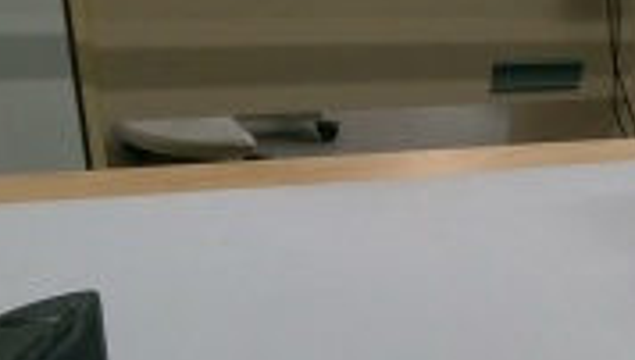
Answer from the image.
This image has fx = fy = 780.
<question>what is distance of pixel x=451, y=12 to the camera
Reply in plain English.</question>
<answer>5.1 ft, roughly.</answer>
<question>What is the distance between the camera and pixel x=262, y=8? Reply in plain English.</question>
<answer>Somewhere near 4.8 ft.</answer>
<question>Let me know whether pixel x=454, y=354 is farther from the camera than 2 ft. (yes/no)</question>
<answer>No.</answer>
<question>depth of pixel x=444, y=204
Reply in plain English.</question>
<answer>About 1.4 ft.</answer>
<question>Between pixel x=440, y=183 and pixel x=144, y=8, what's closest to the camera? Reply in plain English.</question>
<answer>The nearer one is pixel x=440, y=183.</answer>
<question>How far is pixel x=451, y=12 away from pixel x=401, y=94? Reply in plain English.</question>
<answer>That's roughly 0.6 ft.</answer>
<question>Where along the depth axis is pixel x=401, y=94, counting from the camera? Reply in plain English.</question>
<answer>Around 5.3 ft.</answer>
